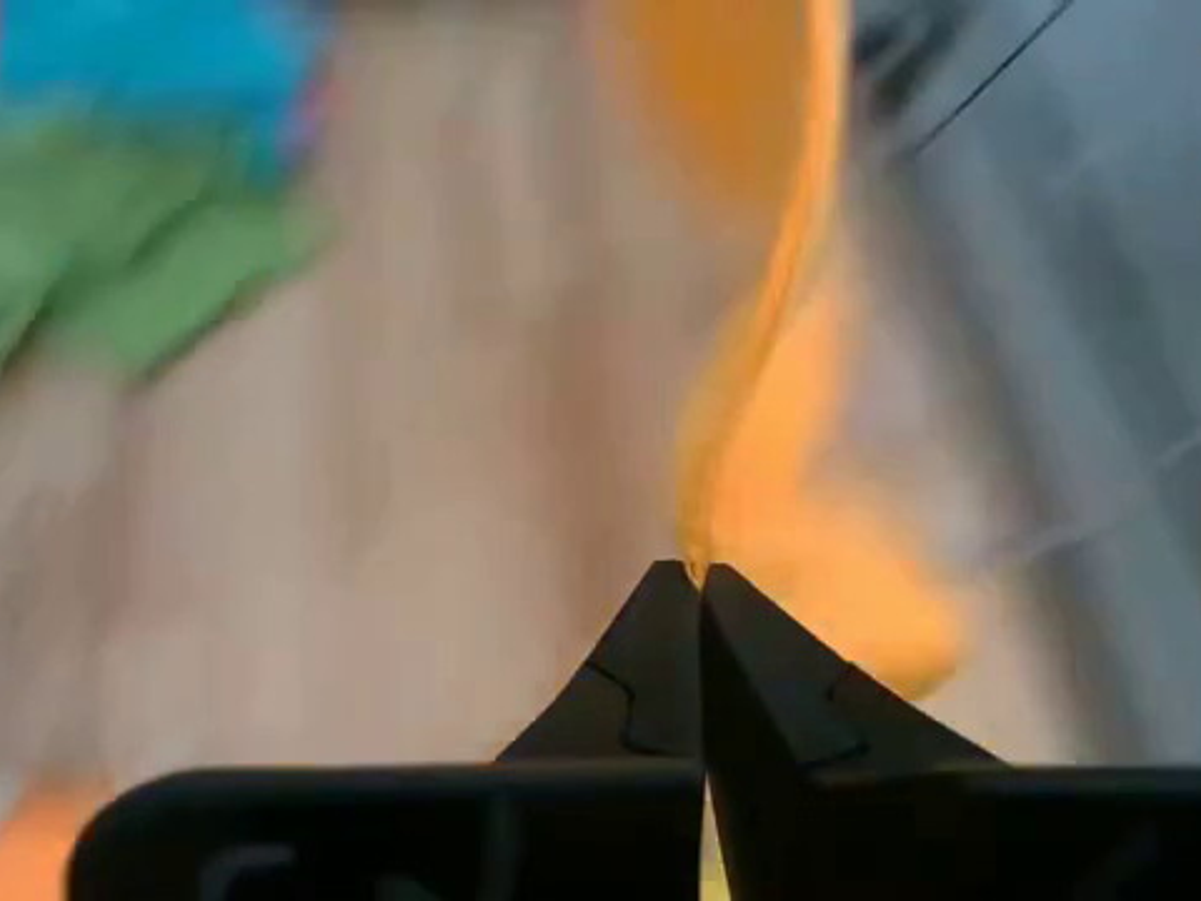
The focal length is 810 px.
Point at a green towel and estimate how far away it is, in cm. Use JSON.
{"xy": [93, 236], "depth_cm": 46.1}
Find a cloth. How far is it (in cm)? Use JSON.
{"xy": [181, 61], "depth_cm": 50.1}
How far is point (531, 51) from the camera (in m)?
0.610
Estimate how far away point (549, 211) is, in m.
0.553
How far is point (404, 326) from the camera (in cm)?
50.0
